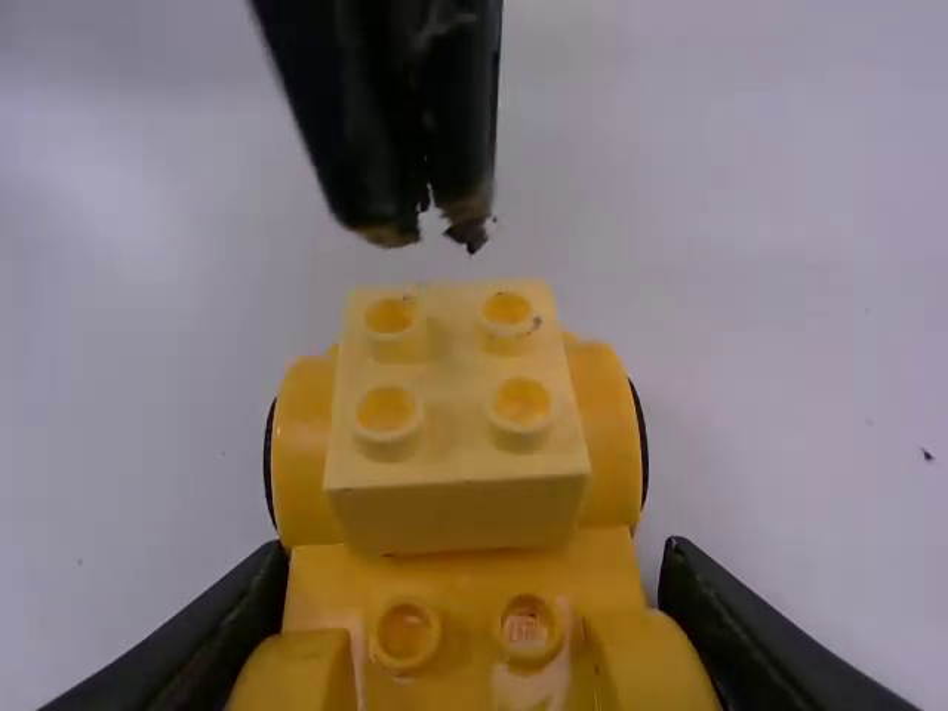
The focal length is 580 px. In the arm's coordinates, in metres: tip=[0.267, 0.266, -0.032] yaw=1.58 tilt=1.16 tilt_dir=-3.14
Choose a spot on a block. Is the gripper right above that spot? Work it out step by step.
Block: at (455, 451)
Going straight down, the gripper lands at: (480, 575)
Error right in the picture ≈ -0.003 m
Error up in the picture ≈ 0.003 m
Picture right, in the arm's axes = (cos(yaw), sin(yaw)) = (cos(1.58), sin(1.58)) = (-0.009, 1.000)
Picture up, in the arm's axes = (-sin(yaw), cos(yaw)) = (-1.000, -0.009)
Move = error right · picture right + error up · picture up = -0.003 · (-0.009, 1.000) + 0.003 · (-1.000, -0.009) = (-0.003, -0.003) m
Goal = tip + move = (0.267, 0.266) + (-0.003, -0.003) = (0.264, 0.263) m
Length of the move = √((-0.003)² + (-0.003)²) = 0.004 m
Lined up (within 0.02 m)? 0.004 < 0.02, so yes
